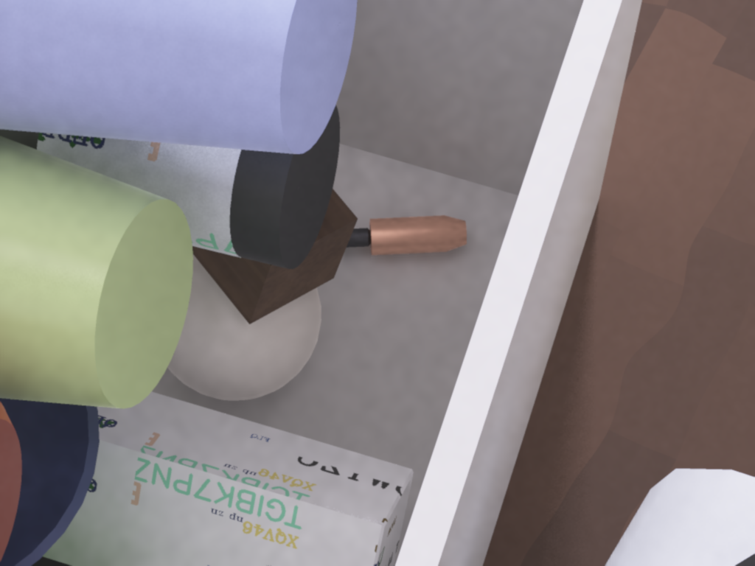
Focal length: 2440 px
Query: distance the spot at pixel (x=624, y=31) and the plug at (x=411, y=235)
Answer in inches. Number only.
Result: 6.4
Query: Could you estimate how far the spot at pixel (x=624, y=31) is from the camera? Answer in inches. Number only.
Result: 26.8
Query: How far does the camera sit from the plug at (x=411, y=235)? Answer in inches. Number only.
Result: 32.4
